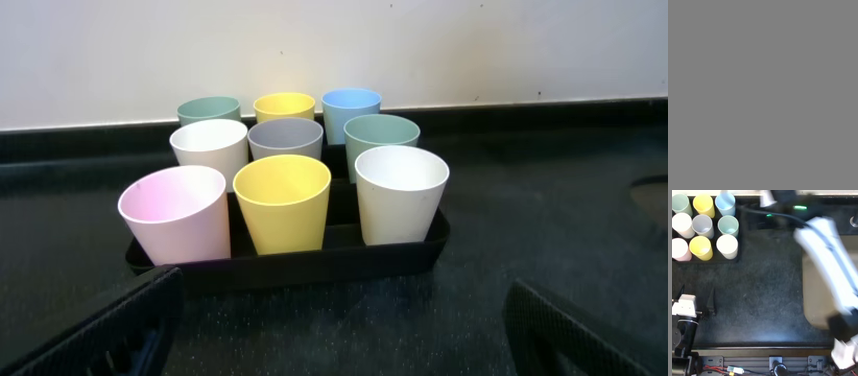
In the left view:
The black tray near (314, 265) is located 0.172 m from the end effector's fingertips.
